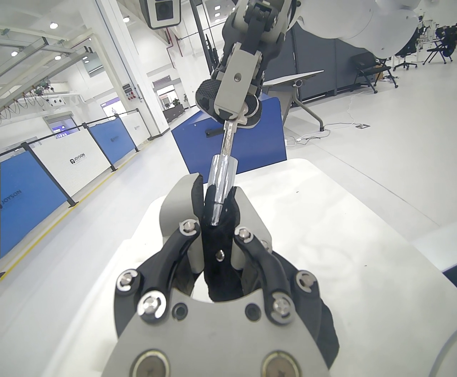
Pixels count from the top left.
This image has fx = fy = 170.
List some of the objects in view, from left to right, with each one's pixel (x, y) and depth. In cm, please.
white barrier panel: [75, 159]; 326.7 cm
blue barrier panel: [112, 136]; 441.2 cm
white barrier panel: [134, 122]; 538.5 cm
blue barrier panel: [262, 145]; 63.5 cm
black office chair: [366, 64]; 316.2 cm

